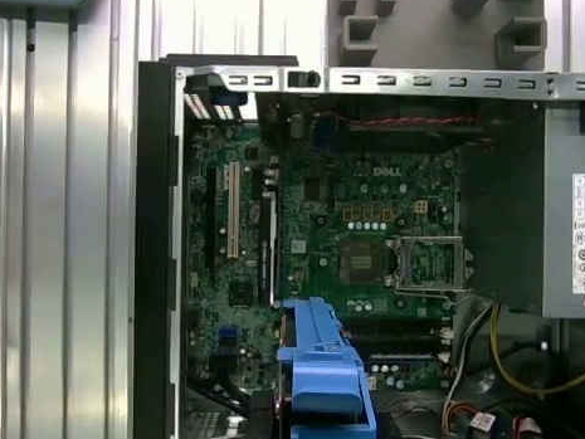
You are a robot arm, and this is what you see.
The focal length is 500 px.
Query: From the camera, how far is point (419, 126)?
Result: In this image, the depth of point (419, 126) is roughly 319 mm.
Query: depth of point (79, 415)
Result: As far as I can tell, point (79, 415) is 468 mm from the camera.
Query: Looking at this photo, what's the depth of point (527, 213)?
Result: The range from the camera to point (527, 213) is 346 mm.
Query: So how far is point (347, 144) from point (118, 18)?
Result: A straight line from point (347, 144) to point (118, 18) would be 267 mm long.
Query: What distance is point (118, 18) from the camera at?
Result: Seen from the camera, point (118, 18) lies at a depth of 475 mm.
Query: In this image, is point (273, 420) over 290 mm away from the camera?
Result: no
